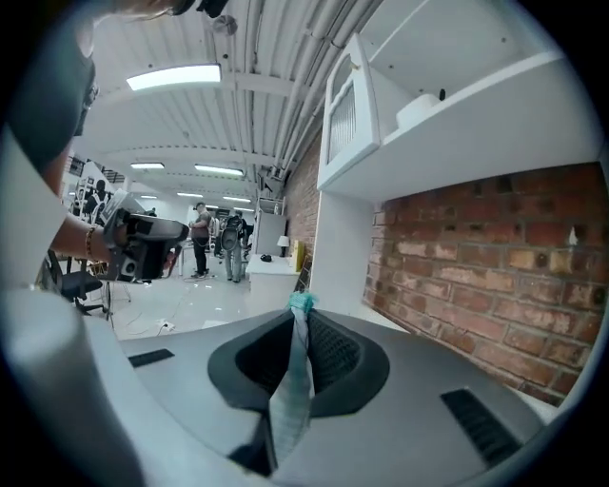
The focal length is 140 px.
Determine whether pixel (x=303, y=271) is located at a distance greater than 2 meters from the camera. no
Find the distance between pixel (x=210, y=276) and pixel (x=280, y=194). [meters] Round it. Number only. 2.7
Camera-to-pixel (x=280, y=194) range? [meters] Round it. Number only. 3.9
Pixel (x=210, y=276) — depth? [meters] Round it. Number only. 2.8
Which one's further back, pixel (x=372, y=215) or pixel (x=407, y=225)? pixel (x=372, y=215)
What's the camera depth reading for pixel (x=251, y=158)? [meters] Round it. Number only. 2.9
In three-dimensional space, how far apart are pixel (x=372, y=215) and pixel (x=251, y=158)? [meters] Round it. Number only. 3.3
